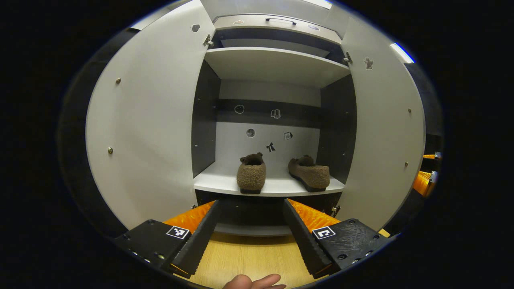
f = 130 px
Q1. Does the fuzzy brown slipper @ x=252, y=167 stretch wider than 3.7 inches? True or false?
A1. False.

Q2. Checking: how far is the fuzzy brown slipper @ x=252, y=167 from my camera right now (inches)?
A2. Approximately 13 inches.

